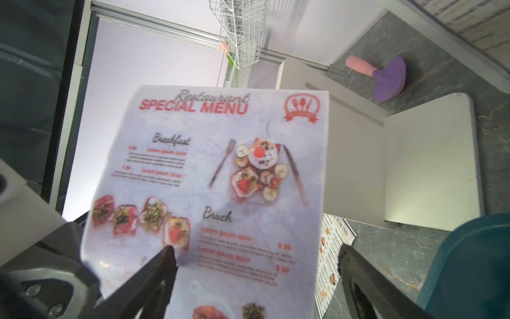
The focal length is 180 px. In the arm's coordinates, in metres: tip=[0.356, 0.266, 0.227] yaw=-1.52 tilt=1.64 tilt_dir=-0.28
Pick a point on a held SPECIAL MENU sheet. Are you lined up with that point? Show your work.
Held SPECIAL MENU sheet: pixel (209, 171)
Spot straight below the gripper: (257, 257)
Offset right in the picture ≈ 0.034 m (measured parallel to the ground, though from here the point appears left of the landing spot)
Offset up in the picture ≈ 0.011 m
Picture right, in the arm's axes = (cos(yaw), sin(yaw)) = (cos(-1.52), sin(-1.52)) = (0.051, -0.999)
Picture up, in the arm's axes = (-sin(yaw), cos(yaw)) = (0.999, 0.051)
Move = offset right * picture right + offset up * picture up = 0.034 * (0.051, -0.999) + 0.011 * (0.999, 0.051) = (0.013, -0.033) m
Target = tip + move = (0.356, 0.266) + (0.013, -0.033) = (0.369, 0.233) m
Distance to move = sqrt(0.013^2 + (-0.033)^2) = 0.035 m
Lined up (within 0.02 m)? 0.035 >= 0.02, so no
